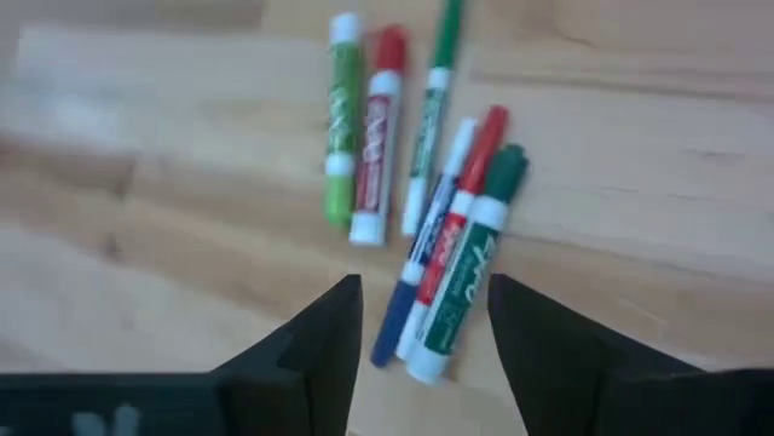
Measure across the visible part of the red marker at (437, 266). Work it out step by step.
Actual size ≈ 13.7 cm
Edges: (400, 357), (502, 107)
Size in the image = sqrt((502 - 400)^2 + (357 - 107)^2) = 270 px
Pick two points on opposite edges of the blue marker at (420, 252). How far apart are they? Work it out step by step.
Actual size ≈ 13.8 cm
Edges: (376, 366), (473, 119)
Size in the image = sqrt((473 - 376)^2 + (366 - 119)^2) = 265 px
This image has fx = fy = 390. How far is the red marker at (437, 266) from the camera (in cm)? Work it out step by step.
Distance from the camera = focal length * actual size / size in the image = 390 * 13.7 / 270 = 19.8 cm
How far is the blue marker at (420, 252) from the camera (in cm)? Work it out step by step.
Distance from the camera = focal length * actual size / size in the image = 390 * 13.8 / 265 = 20.3 cm
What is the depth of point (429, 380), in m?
0.188
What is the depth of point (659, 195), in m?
0.176
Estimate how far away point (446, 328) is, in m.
0.188
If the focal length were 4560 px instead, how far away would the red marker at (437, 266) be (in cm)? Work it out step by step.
Distance from the camera = focal length * actual size / size in the image = 4560 * 13.7 / 270 = 231.4 cm
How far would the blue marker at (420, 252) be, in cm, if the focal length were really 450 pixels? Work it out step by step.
Distance from the camera = focal length * actual size / size in the image = 450 * 13.8 / 265 = 23.4 cm
